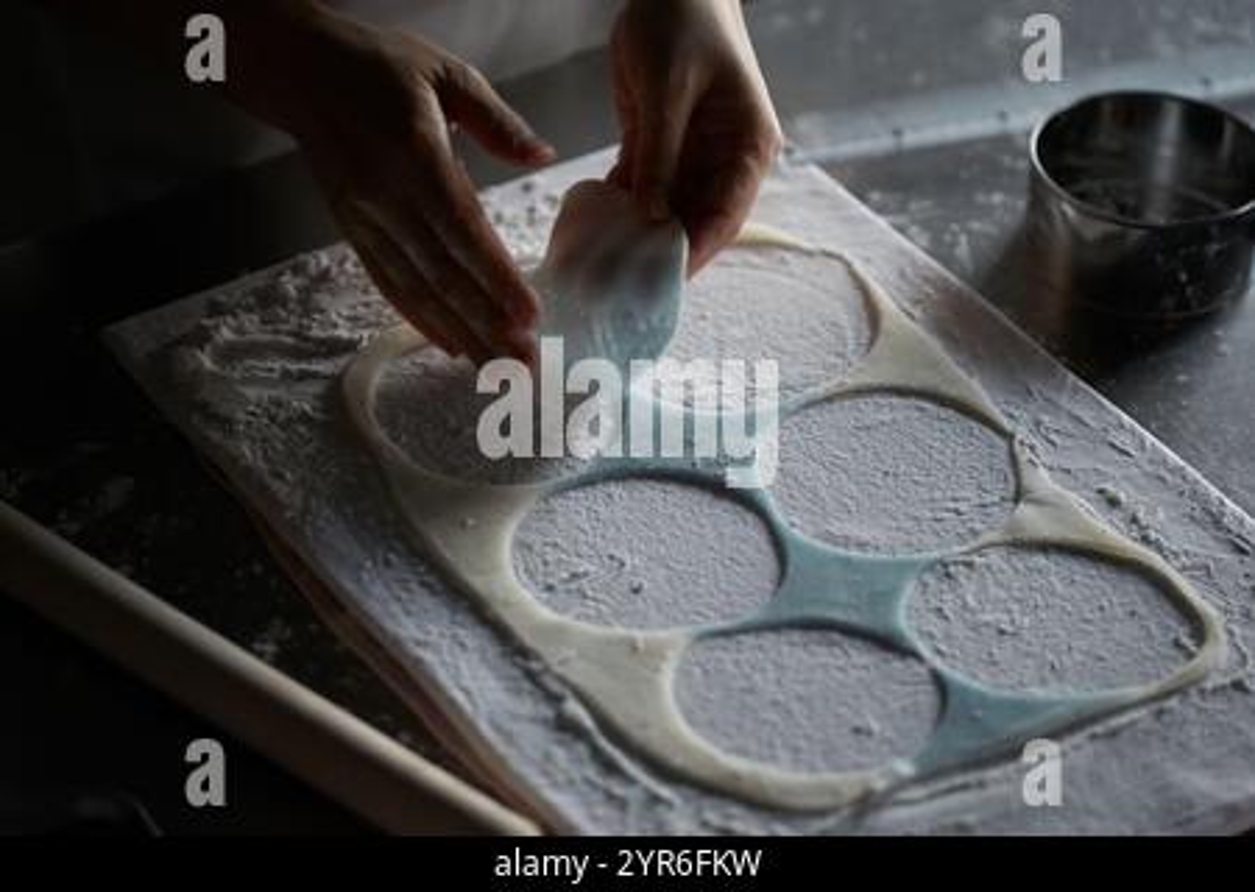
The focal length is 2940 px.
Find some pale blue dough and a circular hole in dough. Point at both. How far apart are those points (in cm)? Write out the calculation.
Pale blue dough: pixel (807, 561), depth: about 97.7 cm
Circular hole in dough: pixel (1050, 620), depth: about 95.9 cm
Gap across the image: about 8.0 cm
Depth gap = 97.7 - 95.9 = 1.8 cm
Distance = sqrt(gap across the image^2 + depth gap^2) = sqrt(8.0^2 + 1.8^2) = 8.2 cm
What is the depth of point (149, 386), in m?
1.059
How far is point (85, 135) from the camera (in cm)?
113.4
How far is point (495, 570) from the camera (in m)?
0.976
